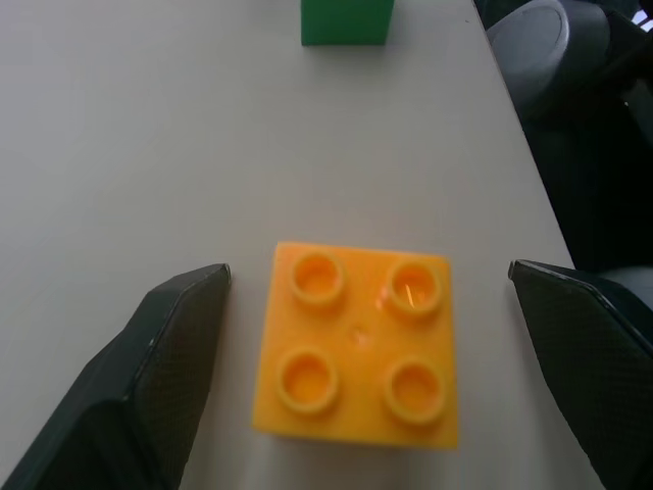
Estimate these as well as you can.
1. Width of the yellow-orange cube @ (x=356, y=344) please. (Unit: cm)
That'd be about 3.4 cm.
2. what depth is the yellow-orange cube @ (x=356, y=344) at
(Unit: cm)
I'd estimate 7.1 cm.
